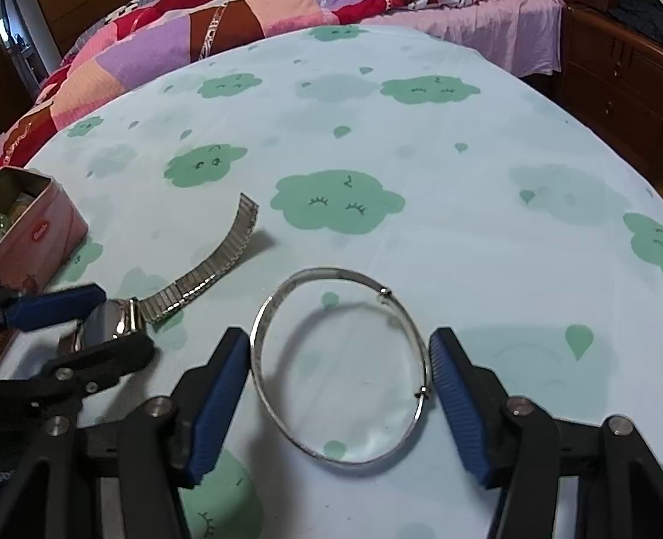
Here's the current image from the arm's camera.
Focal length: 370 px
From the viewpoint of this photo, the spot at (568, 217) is 14.4 cm away.
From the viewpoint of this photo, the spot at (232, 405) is 9.8 cm away.
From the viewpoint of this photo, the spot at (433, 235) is 15.9 cm away.
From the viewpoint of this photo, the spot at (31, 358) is 15.7 cm away.
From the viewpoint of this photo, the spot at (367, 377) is 12.8 cm away.
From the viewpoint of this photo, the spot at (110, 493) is 9.9 cm away.
